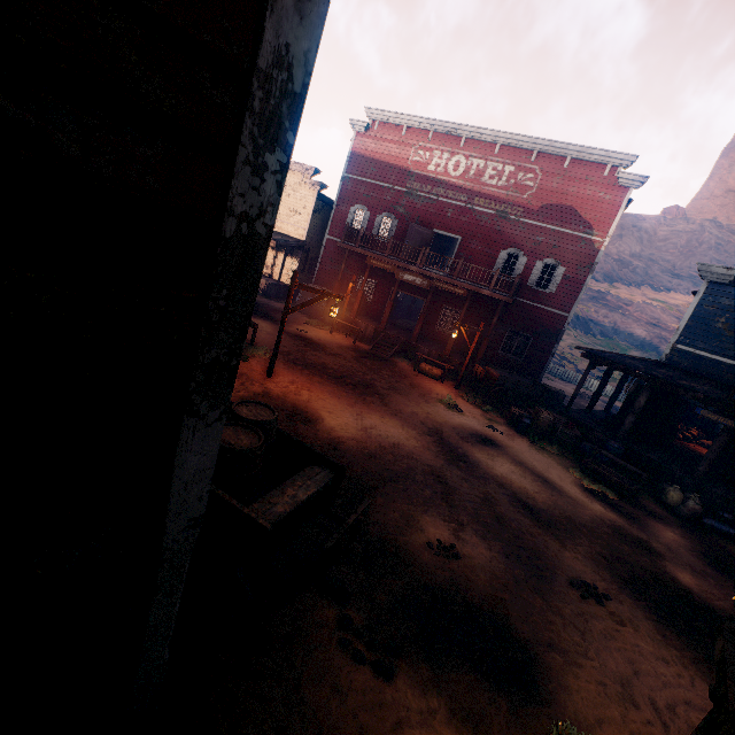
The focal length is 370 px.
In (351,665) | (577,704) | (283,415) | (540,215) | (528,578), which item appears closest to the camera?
(351,665)

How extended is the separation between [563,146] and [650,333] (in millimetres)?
39962

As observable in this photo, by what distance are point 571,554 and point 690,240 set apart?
268 ft

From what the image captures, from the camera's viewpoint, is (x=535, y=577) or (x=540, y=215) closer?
(x=535, y=577)

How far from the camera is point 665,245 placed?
65.1 metres

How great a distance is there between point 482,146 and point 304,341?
14894 mm

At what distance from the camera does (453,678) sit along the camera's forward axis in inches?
175

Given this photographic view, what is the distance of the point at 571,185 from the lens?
62.3 feet

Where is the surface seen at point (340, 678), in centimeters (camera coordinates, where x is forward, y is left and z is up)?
(404, 30, -342)

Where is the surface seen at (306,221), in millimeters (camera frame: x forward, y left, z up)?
(25375, 4242, 10110)

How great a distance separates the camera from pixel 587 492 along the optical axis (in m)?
11.1

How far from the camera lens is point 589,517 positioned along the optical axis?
31.5 feet

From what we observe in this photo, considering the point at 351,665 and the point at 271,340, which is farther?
the point at 271,340

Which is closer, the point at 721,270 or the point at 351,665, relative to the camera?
the point at 351,665

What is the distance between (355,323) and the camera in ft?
71.2

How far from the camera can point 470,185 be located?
68.7 ft

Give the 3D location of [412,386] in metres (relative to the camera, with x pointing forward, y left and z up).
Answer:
(15.80, -1.95, -0.81)

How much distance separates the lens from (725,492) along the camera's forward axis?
1209cm

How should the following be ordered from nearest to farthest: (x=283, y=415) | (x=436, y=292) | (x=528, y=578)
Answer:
1. (x=528, y=578)
2. (x=283, y=415)
3. (x=436, y=292)

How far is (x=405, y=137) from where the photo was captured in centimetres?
2206

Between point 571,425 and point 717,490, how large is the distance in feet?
14.8

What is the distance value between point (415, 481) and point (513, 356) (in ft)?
49.1

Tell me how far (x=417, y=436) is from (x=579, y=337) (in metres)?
41.4
